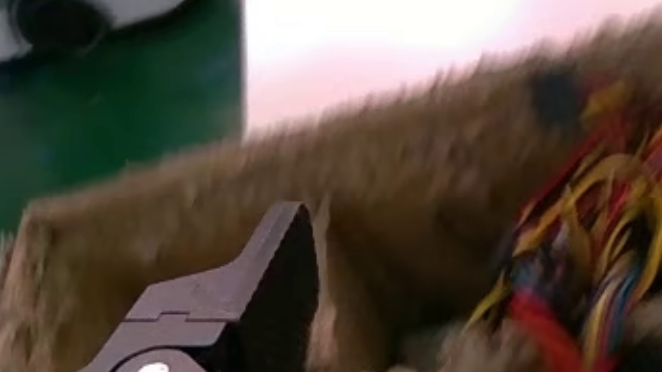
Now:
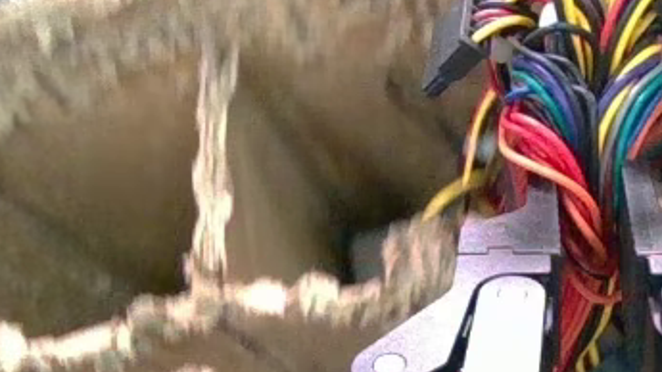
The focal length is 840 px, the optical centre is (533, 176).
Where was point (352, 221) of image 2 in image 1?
[397, 320]
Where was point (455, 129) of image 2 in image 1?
[479, 247]
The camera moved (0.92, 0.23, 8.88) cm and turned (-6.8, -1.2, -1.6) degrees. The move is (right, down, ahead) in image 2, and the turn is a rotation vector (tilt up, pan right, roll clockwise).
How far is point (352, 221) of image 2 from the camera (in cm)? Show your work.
In image 1: (397, 320)
Lens distortion: small
Corrected for the turn = (397, 320) rotated by (6.8, 1.2, 1.6) degrees = (414, 215)
Disparity in x = 414 − 352 = 62 px
Pixels from centre = 414 − 533 = -119 px
Depth = (focal length × move right − pixels from centre × move ahead) ÷ disparity = (840 × 0.92 − (-119) × 8.88) ÷ 62 = (772.8 − (-1056.72)) ÷ 62 = 1829.52 ÷ 62 = 29.5 cm
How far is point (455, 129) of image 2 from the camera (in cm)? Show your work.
In image 1: (479, 247)
Lens distortion: small
Corrected for the turn = (479, 247) rotated by (6.8, 1.2, 1.6) degrees = (496, 146)
Disparity in x = 496 − 455 = 41 px
Pixels from centre = 496 − 533 = -37 px
Depth = (focal length × move right − pixels from centre × move ahead) ÷ disparity = (840 × 0.92 − (-37) × 8.88) ÷ 41 = (772.8 − (-328.56)) ÷ 41 = 1101.36 ÷ 41 = 26.9 cm
